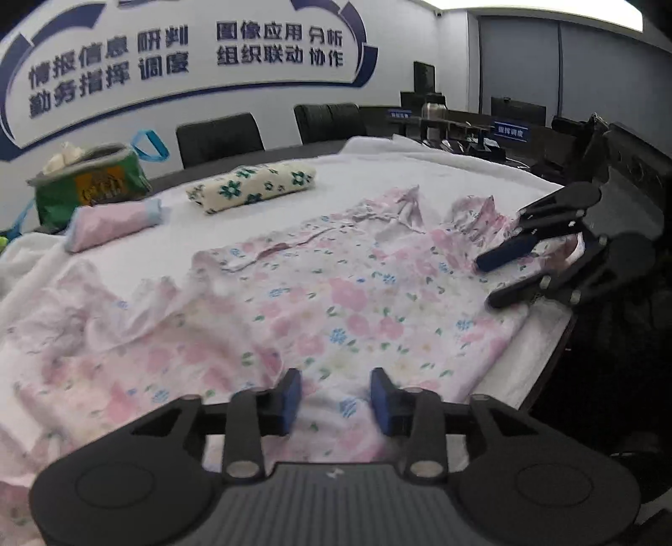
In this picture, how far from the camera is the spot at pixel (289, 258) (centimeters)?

The camera is 27.1 centimeters from the spot at pixel (289, 258).

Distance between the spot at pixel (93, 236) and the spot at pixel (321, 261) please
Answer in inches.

Straight line: 14.7 inches.

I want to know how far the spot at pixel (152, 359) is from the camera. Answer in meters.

It's about 0.159 meters away.

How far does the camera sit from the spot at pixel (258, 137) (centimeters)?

Somewhere near 157.0 centimeters.

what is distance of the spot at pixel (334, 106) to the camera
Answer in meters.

Somewhere near 1.661 meters.

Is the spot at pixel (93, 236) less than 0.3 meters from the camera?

No.

